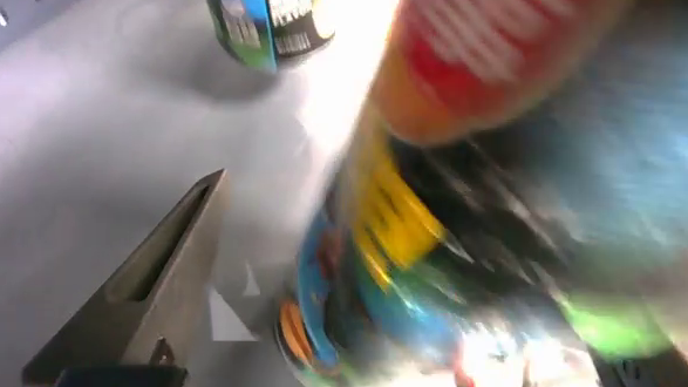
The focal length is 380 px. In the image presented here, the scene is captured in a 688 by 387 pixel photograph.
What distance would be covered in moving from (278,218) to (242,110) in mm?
79

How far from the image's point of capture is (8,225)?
0.18 metres

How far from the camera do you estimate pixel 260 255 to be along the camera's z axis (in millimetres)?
190

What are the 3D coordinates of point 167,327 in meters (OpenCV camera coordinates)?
(-0.038, 0.029, 0.082)

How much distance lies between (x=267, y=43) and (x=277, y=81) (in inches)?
2.82

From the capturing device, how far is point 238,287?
0.591 feet

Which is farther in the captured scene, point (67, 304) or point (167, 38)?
point (167, 38)

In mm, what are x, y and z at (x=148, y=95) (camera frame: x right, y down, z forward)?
(-118, -59, 234)

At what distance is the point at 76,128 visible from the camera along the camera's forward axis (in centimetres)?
21.5

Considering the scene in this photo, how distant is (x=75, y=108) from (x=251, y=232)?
0.422 ft

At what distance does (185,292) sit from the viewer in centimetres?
9.1

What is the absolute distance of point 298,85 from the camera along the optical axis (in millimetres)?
258

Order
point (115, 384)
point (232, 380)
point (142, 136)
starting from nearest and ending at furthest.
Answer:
point (115, 384)
point (232, 380)
point (142, 136)

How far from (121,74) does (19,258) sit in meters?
0.12

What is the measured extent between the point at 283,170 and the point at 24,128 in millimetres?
140

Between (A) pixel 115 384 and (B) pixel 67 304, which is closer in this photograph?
(A) pixel 115 384

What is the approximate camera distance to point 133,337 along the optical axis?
0.07m

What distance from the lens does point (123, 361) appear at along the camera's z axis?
2.61 inches

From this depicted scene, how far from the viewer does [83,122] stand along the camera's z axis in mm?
217

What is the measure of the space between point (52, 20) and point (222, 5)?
0.16 metres

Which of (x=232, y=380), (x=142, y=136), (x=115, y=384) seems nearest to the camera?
(x=115, y=384)

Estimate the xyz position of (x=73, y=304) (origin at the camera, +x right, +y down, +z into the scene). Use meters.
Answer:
(-0.118, 0.048, 0.167)

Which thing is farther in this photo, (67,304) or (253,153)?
(253,153)
